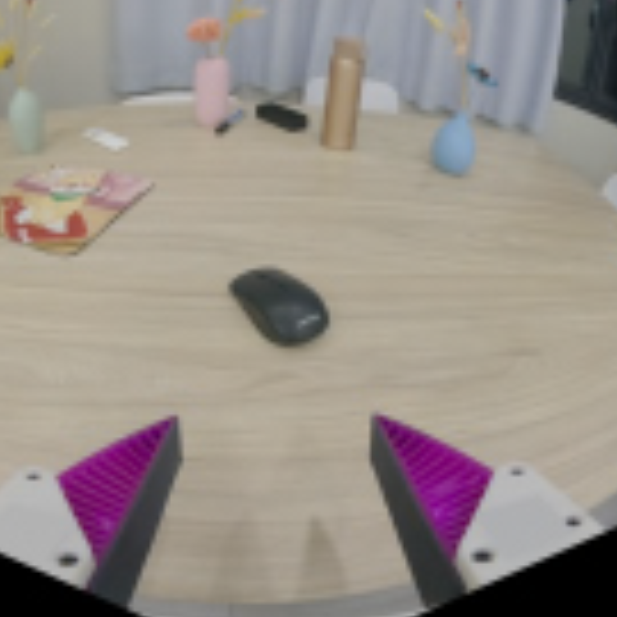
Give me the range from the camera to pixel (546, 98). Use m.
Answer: 1.288 meters
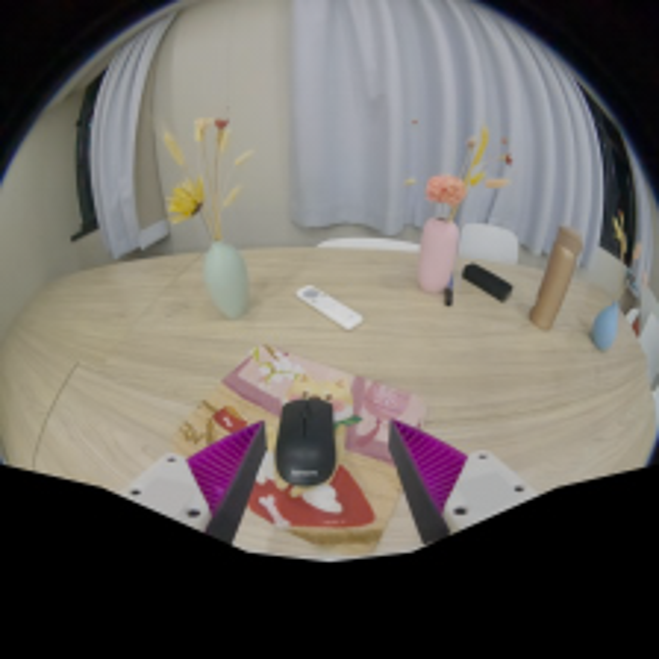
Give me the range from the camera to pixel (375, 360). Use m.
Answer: 0.353 meters
